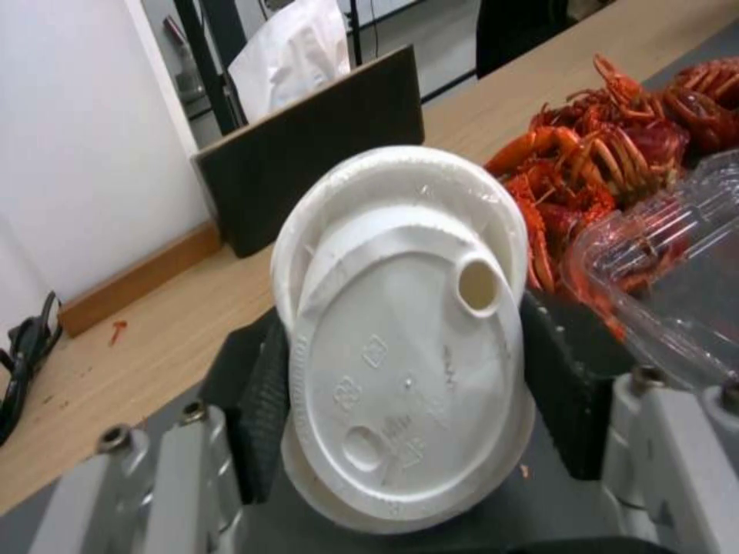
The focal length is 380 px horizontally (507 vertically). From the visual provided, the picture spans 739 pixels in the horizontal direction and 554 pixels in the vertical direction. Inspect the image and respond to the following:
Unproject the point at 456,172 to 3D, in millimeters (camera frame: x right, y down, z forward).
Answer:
(26, -24, 110)

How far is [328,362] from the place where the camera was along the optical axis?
106mm

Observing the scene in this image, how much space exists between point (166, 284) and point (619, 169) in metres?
0.379

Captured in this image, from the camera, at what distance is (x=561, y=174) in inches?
8.14

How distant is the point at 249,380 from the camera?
0.308 feet

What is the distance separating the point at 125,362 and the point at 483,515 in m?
0.273

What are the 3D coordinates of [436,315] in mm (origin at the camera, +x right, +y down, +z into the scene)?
(18, 7, 103)

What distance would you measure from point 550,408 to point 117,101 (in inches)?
15.07

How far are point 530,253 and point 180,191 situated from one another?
336 mm

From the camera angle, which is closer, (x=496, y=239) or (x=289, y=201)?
(x=496, y=239)

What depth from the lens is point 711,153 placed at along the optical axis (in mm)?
207

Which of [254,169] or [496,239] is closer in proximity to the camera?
[496,239]

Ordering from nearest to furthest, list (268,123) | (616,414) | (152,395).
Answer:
(616,414) → (152,395) → (268,123)

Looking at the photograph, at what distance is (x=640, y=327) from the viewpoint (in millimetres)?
127

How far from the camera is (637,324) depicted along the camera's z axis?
0.417 feet

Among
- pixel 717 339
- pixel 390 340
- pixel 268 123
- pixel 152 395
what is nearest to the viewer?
pixel 390 340

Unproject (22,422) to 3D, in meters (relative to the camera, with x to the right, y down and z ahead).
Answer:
(-0.247, 0.076, 0.266)

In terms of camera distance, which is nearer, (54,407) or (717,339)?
(717,339)

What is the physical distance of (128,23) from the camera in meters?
0.318

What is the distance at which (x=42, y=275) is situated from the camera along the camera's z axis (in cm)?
34.5

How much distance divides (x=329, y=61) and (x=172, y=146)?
0.167m

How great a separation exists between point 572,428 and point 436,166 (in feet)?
0.208

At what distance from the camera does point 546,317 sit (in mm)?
106
